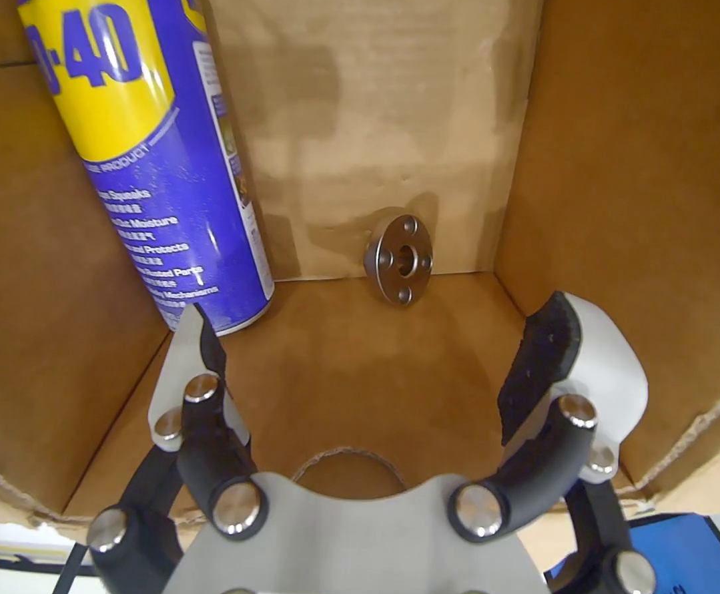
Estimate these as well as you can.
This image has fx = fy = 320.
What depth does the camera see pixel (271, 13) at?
Close to 0.140 meters.

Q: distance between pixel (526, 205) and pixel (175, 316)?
I'd say 0.201 meters.

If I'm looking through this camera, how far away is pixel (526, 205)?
Around 0.177 meters.

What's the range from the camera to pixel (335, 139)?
Close to 0.174 meters.

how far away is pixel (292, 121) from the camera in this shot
Roughly 0.169 meters from the viewpoint.

